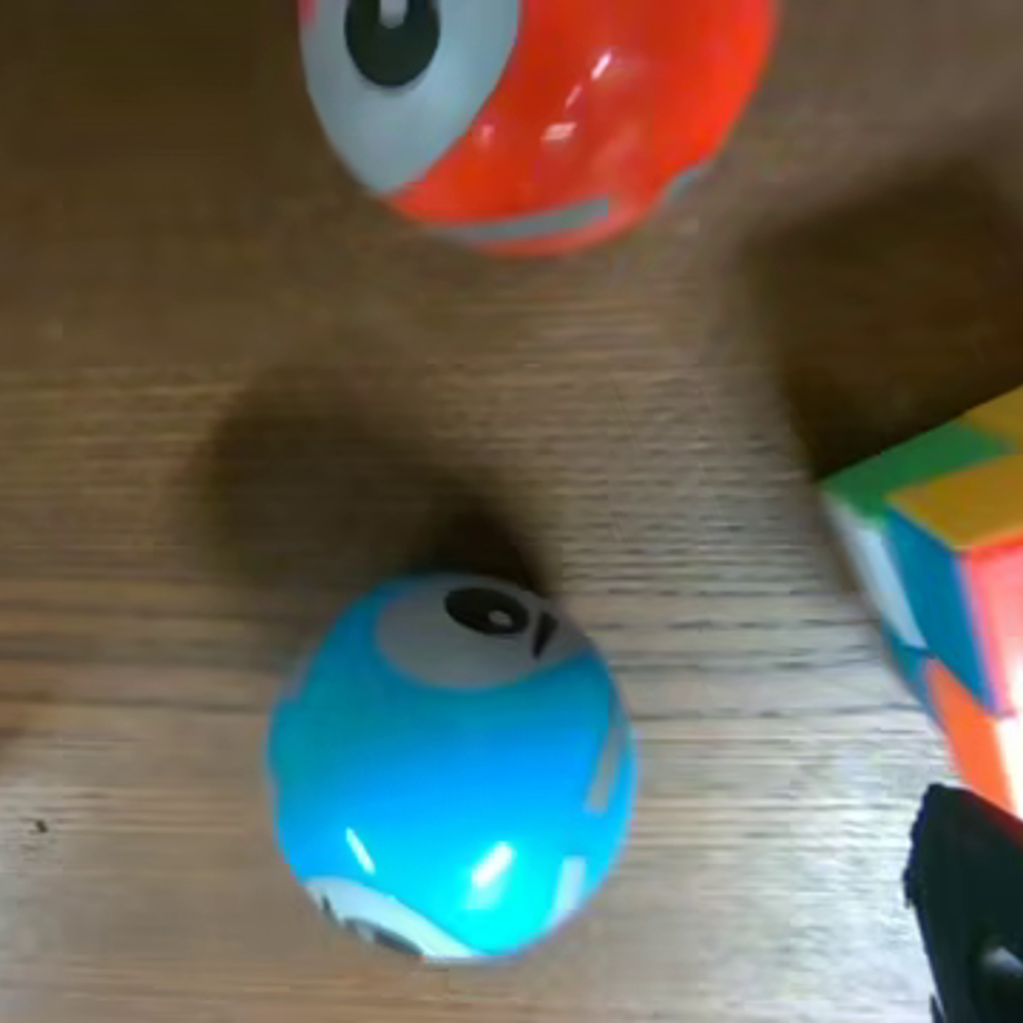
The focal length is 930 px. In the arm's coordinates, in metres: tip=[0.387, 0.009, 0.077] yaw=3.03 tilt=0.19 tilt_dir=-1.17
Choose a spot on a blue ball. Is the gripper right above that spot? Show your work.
Blue ball: at (447, 728)
Going straight down, the gripper lands at: (443, 686)
Gap right in the image: about 0.001 m
Gap up in the image: about -0.005 m
Image right, in the arm's axes = (cos(yaw), sin(yaw)) = (cos(3.03), sin(3.03)) = (-0.994, 0.111)
Image up, in the arm's axes = (-sin(yaw), cos(yaw)) = (-0.111, -0.994)
Move = gap right * image right + gap up * image up = 0.001 * (-0.994, 0.111) + (-0.005) * (-0.111, -0.994) = (0.000, 0.005) m
Goal = tip + move = (0.387, 0.009) + (0.000, 0.005) = (0.387, 0.014) m
Distance to move = sqrt(0.000^2 + 0.005^2) = 0.005 m
Lined up (within 0.02 m)? 0.005 < 0.02, so yes
